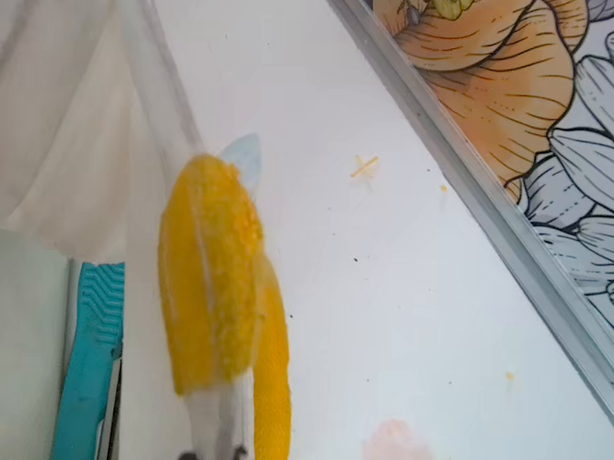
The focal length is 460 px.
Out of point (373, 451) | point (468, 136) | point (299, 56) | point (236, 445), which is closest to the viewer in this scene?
point (236, 445)

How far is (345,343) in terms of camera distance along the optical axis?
0.310m

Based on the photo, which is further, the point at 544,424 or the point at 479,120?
the point at 479,120

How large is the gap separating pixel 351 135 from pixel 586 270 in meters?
0.191

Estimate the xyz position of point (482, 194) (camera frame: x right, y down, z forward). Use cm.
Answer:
(13.4, -2.8, 41.2)

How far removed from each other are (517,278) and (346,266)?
113 mm

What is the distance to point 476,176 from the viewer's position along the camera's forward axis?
41.7 cm

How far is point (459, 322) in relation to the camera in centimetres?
32.7

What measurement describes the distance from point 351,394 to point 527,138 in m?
0.215

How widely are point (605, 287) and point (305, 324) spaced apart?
8.62 inches

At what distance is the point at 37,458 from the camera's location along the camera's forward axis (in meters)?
0.244

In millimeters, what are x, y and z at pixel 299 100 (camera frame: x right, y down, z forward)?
(-9, -93, 357)

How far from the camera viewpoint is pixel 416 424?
0.304 meters

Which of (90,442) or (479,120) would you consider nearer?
(90,442)

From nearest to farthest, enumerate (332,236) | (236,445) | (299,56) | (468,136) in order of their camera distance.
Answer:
(236,445), (332,236), (299,56), (468,136)

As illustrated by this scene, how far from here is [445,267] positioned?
13.24 inches

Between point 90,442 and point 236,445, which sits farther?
point 90,442

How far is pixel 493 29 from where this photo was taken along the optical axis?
1.147 feet

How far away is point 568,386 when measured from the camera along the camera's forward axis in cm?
32.7

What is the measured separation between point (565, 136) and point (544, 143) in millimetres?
17

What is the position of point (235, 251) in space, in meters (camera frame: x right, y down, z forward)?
(-0.016, 0.004, 0.097)

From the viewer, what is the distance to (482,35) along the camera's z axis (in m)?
0.360

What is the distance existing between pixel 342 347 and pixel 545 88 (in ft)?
0.681
